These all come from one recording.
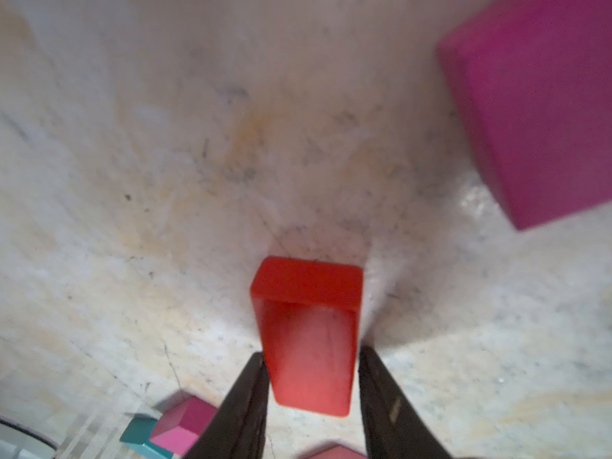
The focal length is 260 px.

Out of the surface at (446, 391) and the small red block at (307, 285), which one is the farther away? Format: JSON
{"estimate": "surface at (446, 391)"}
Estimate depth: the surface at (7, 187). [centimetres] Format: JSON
{"estimate_cm": 8.9}
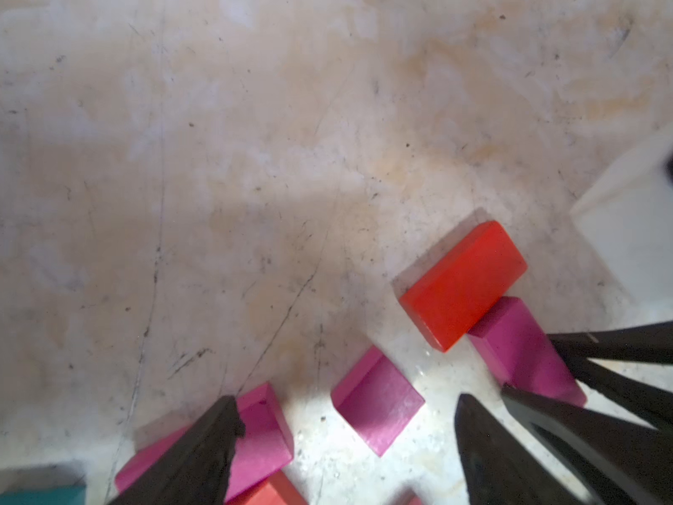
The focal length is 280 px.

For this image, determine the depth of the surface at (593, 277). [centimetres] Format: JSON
{"estimate_cm": 16.0}
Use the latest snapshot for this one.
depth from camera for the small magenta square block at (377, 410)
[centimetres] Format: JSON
{"estimate_cm": 12.4}
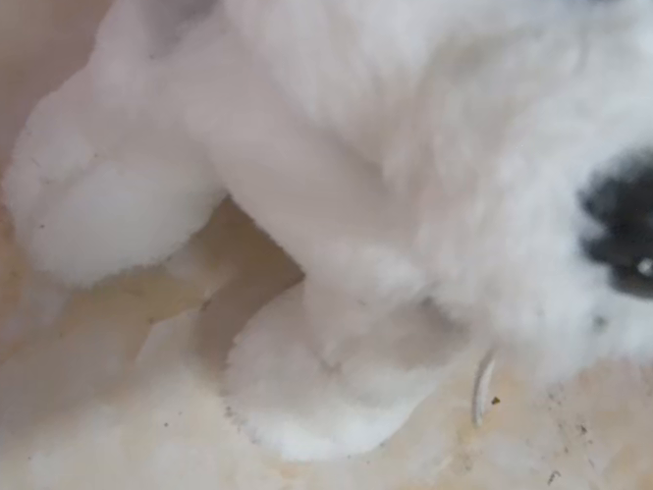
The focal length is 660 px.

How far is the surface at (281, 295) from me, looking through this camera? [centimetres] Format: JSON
{"estimate_cm": 22.2}
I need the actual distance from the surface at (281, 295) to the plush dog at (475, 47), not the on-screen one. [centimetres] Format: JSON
{"estimate_cm": 15.9}
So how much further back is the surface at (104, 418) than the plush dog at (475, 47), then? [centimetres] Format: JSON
{"estimate_cm": 12.4}
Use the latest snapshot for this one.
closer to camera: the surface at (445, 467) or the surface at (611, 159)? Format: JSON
{"estimate": "surface at (611, 159)"}
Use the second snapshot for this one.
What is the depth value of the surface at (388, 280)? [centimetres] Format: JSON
{"estimate_cm": 14.2}
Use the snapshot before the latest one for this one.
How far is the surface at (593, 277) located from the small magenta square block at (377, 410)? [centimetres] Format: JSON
{"estimate_cm": 14.5}
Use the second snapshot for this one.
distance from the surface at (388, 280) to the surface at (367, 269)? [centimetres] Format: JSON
{"estimate_cm": 1.2}
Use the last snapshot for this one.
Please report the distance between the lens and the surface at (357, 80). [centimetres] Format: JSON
{"estimate_cm": 7.9}
